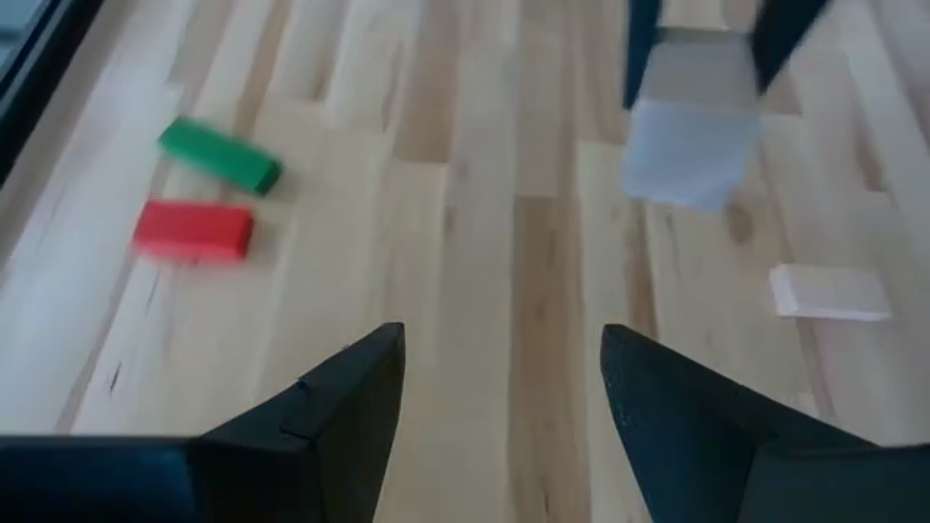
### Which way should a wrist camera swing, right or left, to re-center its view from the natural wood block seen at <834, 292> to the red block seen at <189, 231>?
left

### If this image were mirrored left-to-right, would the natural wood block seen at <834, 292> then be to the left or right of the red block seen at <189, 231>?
left

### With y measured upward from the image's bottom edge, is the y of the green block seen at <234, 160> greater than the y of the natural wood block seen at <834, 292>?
yes

